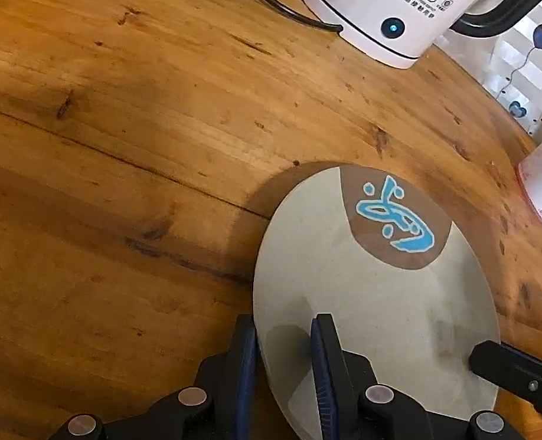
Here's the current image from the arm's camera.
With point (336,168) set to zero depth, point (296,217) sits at -2.3 centimeters.
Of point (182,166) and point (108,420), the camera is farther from point (182,166).
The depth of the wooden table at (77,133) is 13.4 centimeters.
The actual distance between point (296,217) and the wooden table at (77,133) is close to 10.1 centimeters.
